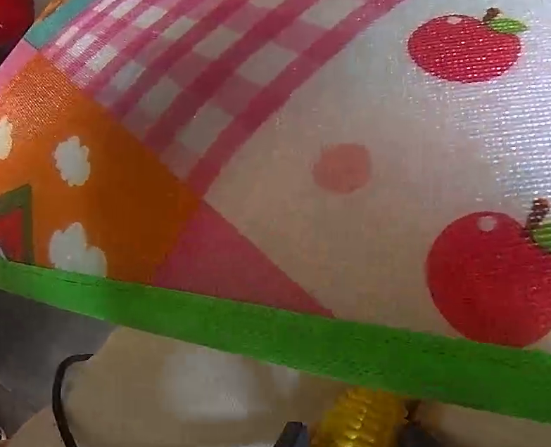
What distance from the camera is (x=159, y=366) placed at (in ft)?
0.59

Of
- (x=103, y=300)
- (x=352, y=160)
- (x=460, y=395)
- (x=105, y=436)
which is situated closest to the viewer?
(x=460, y=395)

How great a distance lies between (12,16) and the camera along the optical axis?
1.24 meters

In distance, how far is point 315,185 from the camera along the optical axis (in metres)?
0.13

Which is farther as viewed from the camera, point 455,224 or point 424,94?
point 424,94

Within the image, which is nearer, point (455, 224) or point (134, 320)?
point (455, 224)

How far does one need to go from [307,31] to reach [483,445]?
13.2 centimetres

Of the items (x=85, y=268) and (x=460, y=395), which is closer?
(x=460, y=395)

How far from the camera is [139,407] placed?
18.1 centimetres

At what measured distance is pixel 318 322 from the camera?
0.12 meters

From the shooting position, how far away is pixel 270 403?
0.486 ft

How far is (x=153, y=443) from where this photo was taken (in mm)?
172

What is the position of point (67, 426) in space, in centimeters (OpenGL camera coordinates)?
(-8.9, -8.0, -19.6)

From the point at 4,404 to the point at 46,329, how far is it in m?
0.17

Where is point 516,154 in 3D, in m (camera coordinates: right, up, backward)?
(0.054, 0.017, -0.110)

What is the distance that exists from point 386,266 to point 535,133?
0.05 meters

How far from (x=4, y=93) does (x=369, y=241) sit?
24.7 centimetres

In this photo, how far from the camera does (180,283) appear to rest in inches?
5.52

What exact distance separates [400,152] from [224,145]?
2.09 inches

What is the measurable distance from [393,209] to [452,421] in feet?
0.16

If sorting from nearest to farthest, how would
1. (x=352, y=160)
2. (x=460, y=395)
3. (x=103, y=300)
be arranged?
1. (x=460, y=395)
2. (x=352, y=160)
3. (x=103, y=300)

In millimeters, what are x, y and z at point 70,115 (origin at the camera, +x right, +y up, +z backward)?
(-87, 48, -208)

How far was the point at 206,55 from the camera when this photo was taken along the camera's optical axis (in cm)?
17.9
